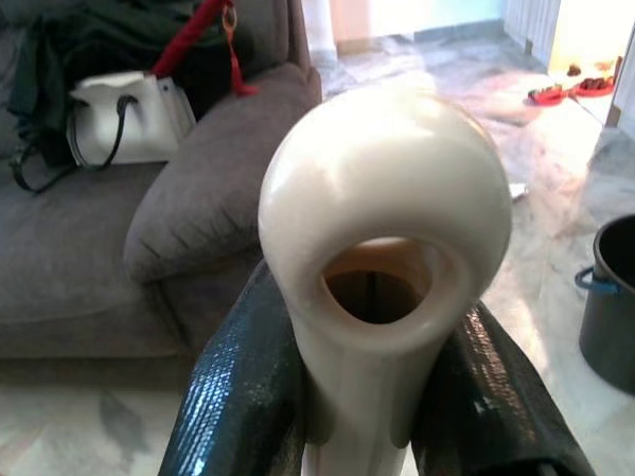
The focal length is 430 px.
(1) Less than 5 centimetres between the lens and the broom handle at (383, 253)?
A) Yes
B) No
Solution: B)
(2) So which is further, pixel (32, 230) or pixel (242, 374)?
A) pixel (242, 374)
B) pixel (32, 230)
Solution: B)
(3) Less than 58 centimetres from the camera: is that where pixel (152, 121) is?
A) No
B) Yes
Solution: A)
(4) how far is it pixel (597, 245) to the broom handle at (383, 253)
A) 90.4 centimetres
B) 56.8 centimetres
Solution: A)
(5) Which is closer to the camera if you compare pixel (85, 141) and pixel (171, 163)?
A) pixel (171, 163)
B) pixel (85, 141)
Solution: A)
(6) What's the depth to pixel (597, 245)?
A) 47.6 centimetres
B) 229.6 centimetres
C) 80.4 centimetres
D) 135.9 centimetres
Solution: C)
